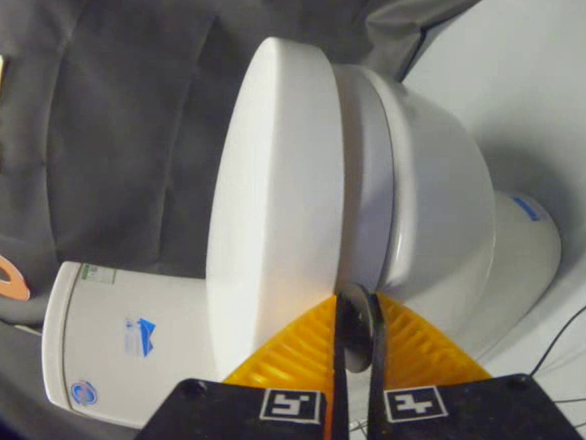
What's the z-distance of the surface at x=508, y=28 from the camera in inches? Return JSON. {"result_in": 20.2}
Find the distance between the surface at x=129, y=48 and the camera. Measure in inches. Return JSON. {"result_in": 27.4}
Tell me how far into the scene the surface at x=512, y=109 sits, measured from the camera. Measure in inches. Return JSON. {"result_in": 20.1}
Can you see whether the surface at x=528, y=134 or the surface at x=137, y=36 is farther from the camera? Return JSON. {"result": "surface at x=137, y=36"}
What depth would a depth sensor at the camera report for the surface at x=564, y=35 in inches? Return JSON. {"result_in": 14.4}
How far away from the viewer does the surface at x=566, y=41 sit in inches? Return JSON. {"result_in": 14.4}
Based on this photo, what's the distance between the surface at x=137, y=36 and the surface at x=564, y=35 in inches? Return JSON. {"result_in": 40.9}
